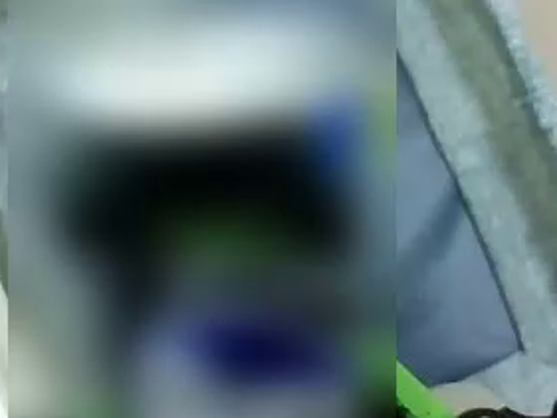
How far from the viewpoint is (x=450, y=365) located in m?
0.32

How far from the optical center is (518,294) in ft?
1.02

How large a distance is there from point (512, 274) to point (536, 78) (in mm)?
121

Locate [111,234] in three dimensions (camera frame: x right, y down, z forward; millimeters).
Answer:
(-25, 4, 105)

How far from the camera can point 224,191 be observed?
0.344 ft

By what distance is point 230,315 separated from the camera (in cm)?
10.5

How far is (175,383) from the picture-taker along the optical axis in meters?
0.10

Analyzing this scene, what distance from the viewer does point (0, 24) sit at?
299 millimetres

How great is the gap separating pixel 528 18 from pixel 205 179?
0.26 metres

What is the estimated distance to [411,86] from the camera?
1.015 feet

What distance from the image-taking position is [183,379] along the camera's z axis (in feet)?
0.34

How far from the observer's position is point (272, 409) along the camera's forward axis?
0.11 meters

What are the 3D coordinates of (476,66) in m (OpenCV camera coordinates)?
(0.079, -0.056, 0.277)

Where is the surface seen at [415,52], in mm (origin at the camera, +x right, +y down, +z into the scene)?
(59, -66, 300)
